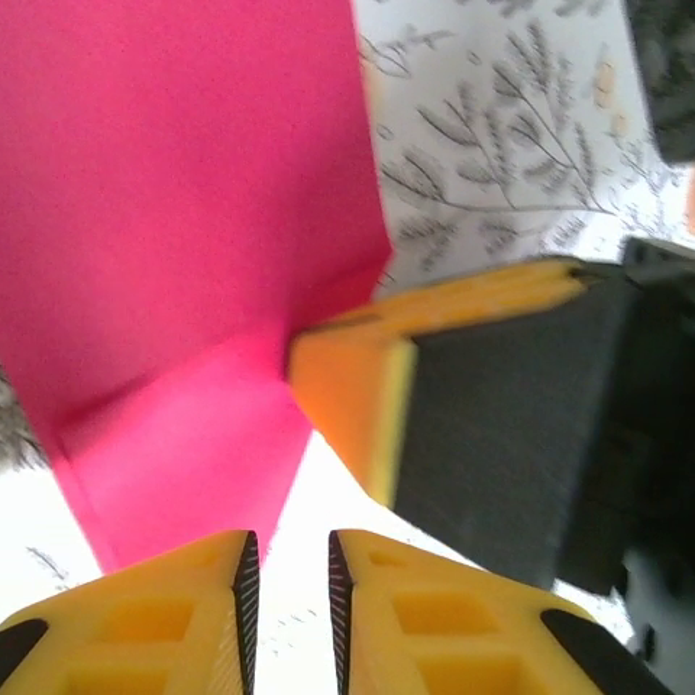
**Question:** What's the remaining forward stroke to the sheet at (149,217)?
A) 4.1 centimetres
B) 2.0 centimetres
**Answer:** A

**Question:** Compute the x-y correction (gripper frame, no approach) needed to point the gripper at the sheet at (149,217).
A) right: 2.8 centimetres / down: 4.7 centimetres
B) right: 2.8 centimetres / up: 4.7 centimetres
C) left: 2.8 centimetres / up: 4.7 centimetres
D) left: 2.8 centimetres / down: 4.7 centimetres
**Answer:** C

